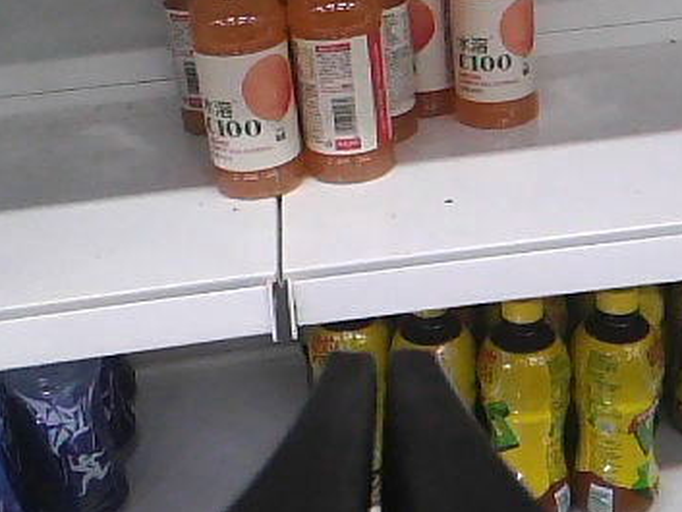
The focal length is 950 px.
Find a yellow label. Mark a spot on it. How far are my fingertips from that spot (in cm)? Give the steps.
Where the fingertips would meet: at (379, 422), depth: about 12.0 cm
Yellow label: at (526, 387), depth: about 68.9 cm
Forward = object depth - fingertip depth = 68.9 - 12.0 = 56.9 cm
Right of the fingertips: about 10.7 cm
Down from the fingertips: about 11.7 cm
Distance = sqrt(forward^2 + right^2 + down^2) = sqrt(56.9^2 + 10.7^2 + 11.7^2) = 59.1 cm
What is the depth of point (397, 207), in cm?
62.8
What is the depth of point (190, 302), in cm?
55.6
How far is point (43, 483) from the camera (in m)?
0.772
